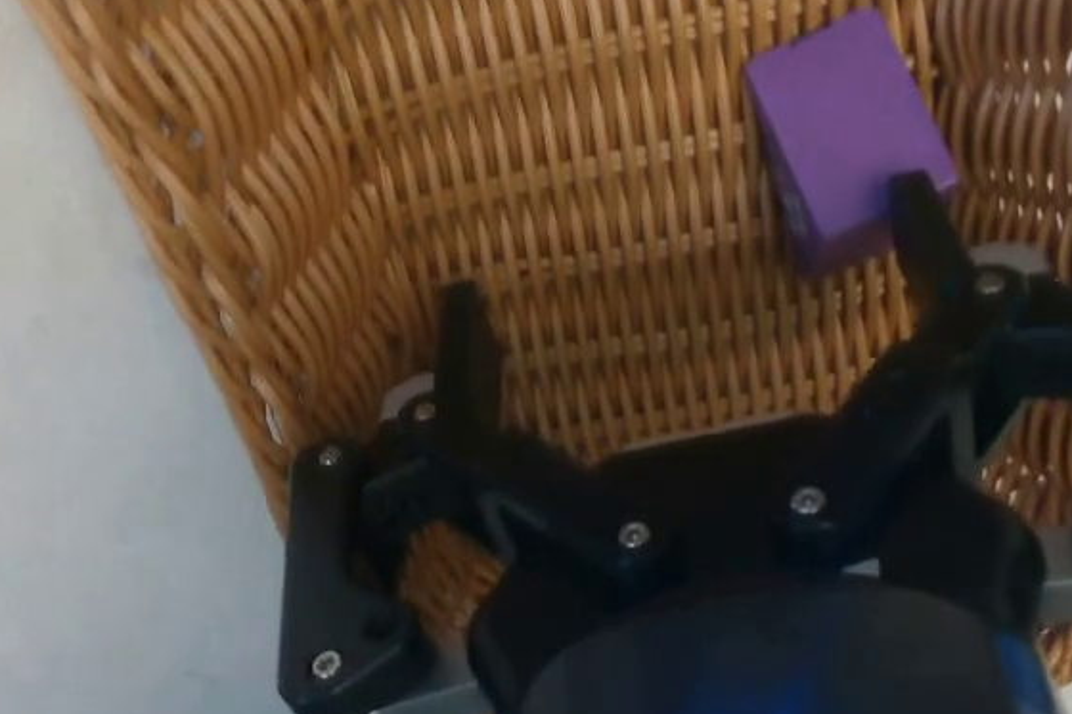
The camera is ten inches above the work surface.
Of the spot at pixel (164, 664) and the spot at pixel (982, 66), the spot at pixel (982, 66) is higher.
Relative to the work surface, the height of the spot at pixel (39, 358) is zero inches.
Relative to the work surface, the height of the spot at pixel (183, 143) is two inches.
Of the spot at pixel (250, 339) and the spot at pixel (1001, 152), the spot at pixel (250, 339) is higher.
